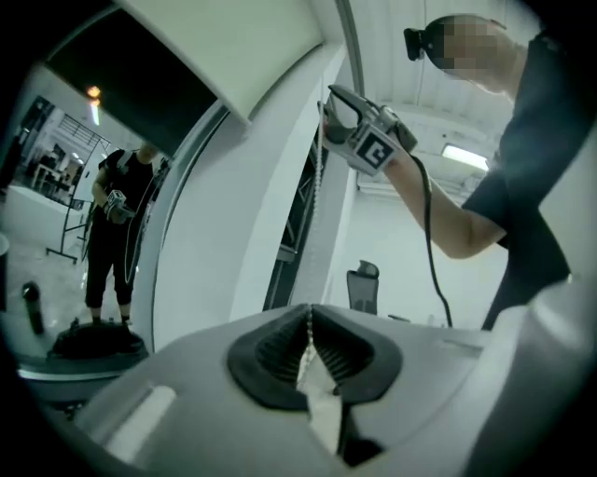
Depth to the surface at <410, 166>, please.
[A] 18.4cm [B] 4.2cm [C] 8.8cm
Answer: A
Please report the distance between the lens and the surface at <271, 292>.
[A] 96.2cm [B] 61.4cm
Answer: A
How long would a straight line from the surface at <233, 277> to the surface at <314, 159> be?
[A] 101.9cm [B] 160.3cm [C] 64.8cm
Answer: A
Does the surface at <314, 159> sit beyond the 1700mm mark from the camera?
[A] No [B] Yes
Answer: A
